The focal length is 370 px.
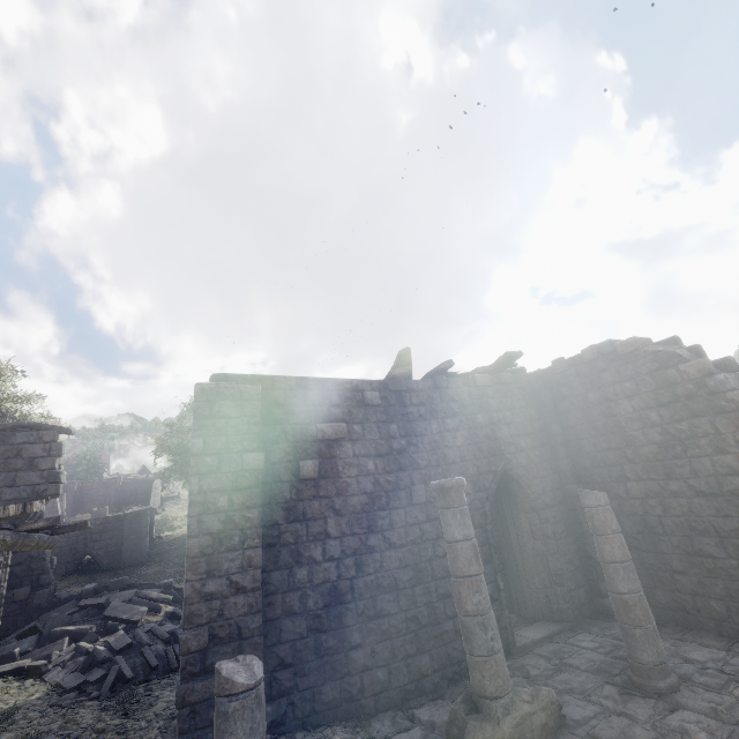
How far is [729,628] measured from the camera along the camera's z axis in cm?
773

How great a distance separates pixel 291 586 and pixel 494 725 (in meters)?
4.02

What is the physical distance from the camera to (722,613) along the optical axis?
783cm

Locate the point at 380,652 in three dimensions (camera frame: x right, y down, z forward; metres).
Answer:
(0.22, 5.78, 7.53)

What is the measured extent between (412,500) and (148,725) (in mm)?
6566

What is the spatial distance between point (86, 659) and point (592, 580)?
13.0m

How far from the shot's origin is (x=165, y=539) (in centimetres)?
2830

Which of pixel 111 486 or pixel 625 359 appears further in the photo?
pixel 111 486

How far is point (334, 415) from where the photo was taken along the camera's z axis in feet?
29.5

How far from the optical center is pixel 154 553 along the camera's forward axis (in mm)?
25109

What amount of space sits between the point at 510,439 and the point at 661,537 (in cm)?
399

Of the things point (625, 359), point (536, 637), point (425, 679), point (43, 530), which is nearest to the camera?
point (43, 530)

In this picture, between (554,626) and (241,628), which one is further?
(554,626)

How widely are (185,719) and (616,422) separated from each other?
1118 centimetres

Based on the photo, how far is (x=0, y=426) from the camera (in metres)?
11.6

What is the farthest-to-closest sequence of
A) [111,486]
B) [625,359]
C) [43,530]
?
1. [111,486]
2. [625,359]
3. [43,530]

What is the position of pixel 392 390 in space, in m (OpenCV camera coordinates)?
(0.60, 0.57, 9.91)

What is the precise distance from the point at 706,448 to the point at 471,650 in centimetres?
688

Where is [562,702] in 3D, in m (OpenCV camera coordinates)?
(3.42, 5.89, 6.53)

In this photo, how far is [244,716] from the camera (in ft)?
13.4

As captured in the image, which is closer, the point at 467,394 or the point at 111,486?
the point at 467,394

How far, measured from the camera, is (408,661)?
7.69 m

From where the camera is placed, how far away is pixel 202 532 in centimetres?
677
